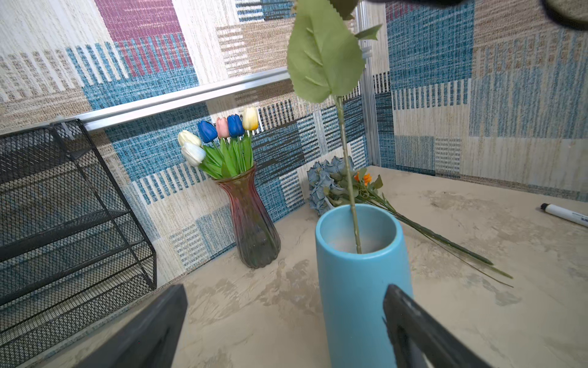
**The blue vase is on the left or the right of the end effector?**
Right

**What is the forward (approach-axis) distance from the jaw tips to the blue vase? No need to be exact. Spell it out.**
Four centimetres

